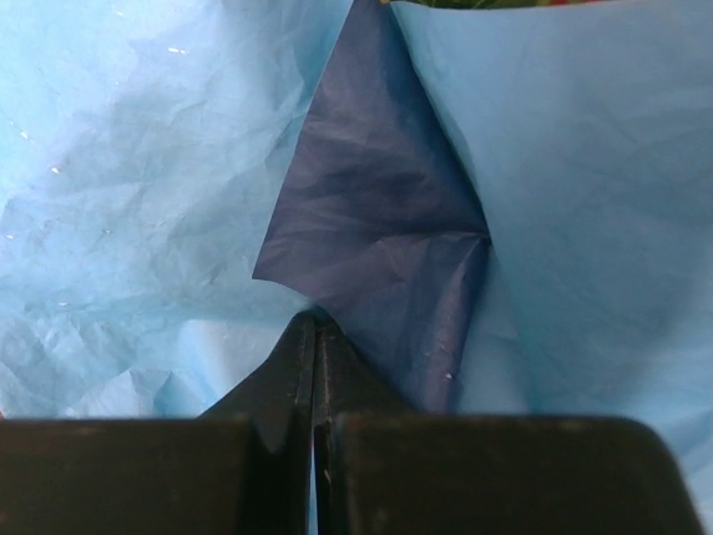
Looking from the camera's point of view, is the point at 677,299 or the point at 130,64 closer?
the point at 677,299

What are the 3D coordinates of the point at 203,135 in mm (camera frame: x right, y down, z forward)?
(-40, -34, 137)

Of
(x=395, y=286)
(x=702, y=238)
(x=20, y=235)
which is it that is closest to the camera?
(x=702, y=238)

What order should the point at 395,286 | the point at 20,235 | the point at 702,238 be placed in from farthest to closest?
the point at 20,235, the point at 395,286, the point at 702,238

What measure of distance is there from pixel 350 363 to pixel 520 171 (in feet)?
0.18

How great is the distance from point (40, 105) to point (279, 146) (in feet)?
0.23

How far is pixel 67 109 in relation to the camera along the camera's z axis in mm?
141

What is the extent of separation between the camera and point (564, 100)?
0.11 m

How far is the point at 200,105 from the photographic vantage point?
5.27 inches

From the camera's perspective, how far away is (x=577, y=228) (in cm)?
11.6

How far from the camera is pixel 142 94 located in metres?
0.14

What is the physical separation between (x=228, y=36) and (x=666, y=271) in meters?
0.11

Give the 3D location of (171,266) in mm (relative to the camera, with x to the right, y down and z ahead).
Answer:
(-52, 0, 148)

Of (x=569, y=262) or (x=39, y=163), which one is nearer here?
(x=569, y=262)

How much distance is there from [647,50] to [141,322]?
0.14 m

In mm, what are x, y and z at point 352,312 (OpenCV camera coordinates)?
(-1, 11, 131)

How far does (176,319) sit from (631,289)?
0.12 metres

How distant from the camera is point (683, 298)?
113 millimetres

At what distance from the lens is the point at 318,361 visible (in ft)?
0.35

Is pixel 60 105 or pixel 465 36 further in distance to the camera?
pixel 60 105

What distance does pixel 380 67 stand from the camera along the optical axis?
11.9 cm

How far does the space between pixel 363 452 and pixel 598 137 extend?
97 mm

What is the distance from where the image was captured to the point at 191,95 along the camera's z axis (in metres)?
0.13
